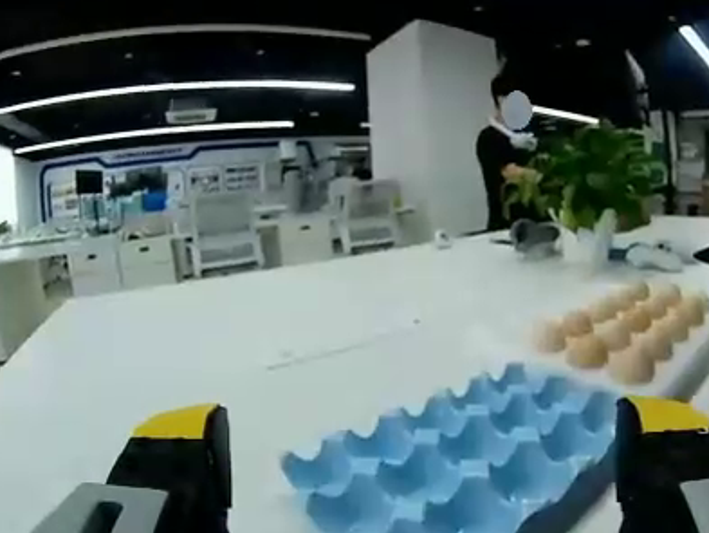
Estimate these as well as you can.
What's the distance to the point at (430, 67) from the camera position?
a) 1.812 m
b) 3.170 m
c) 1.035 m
b) 3.170 m
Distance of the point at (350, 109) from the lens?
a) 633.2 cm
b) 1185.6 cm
a) 633.2 cm
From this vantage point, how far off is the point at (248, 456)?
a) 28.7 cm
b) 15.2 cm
a) 28.7 cm
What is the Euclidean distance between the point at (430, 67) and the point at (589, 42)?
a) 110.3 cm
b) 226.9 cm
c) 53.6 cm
b) 226.9 cm
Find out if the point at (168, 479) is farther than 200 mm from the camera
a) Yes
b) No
b) No
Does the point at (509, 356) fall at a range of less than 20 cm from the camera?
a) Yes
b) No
b) No
